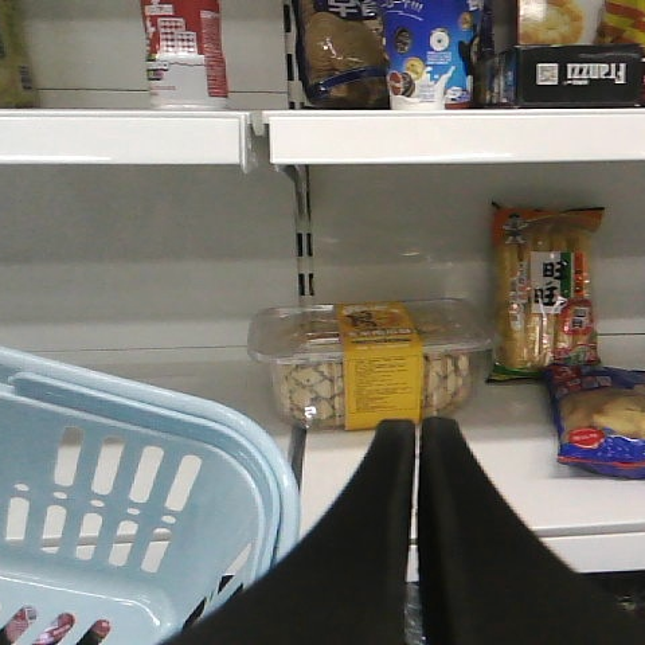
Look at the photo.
the basket near <125, 511> distance from lens: 12.3 inches
lateral and vertical end effector move to the basket near <125, 511>: Left 5.3 inches, then down 5.1 inches
